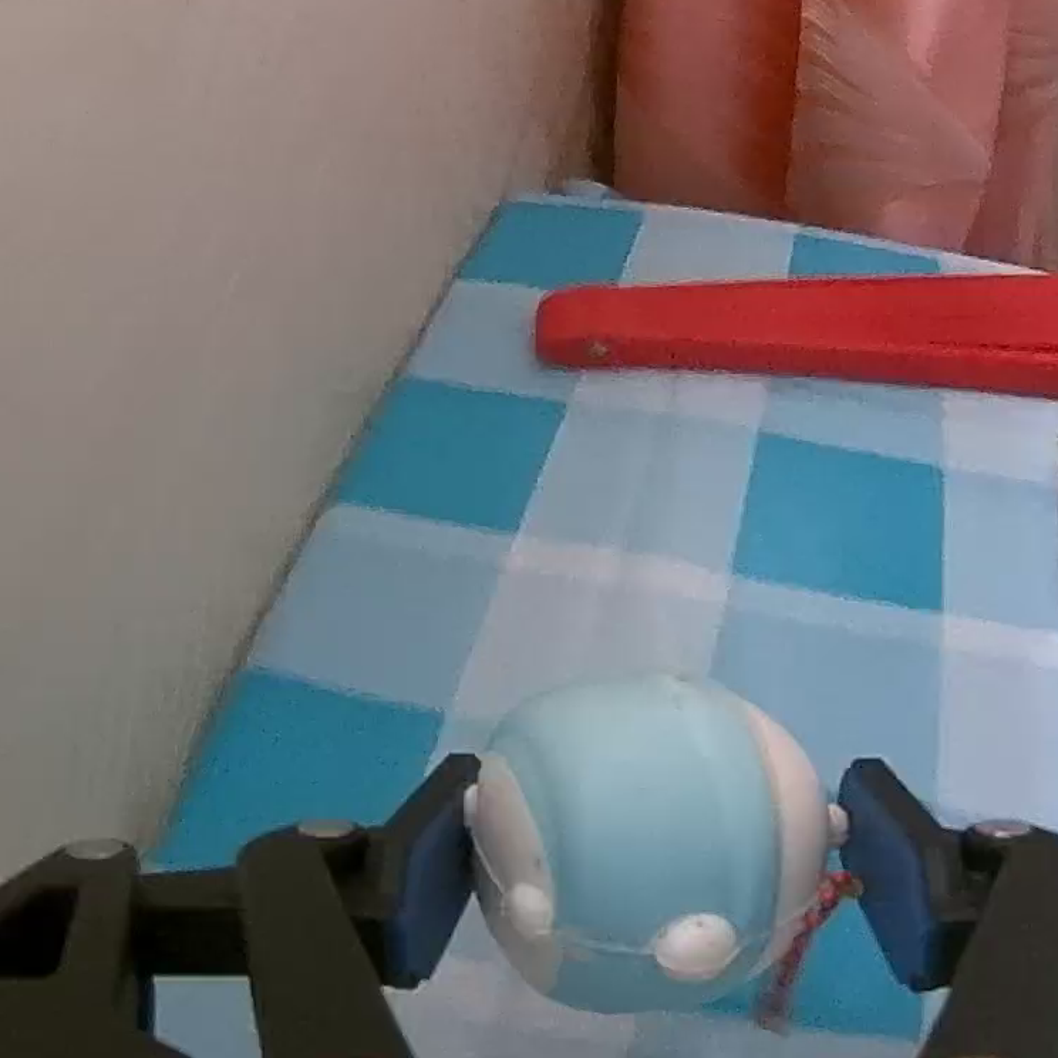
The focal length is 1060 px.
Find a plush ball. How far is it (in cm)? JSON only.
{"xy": [652, 828], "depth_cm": 11.4}
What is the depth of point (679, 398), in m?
0.315
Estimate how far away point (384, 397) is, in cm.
31.0
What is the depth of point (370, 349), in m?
0.296
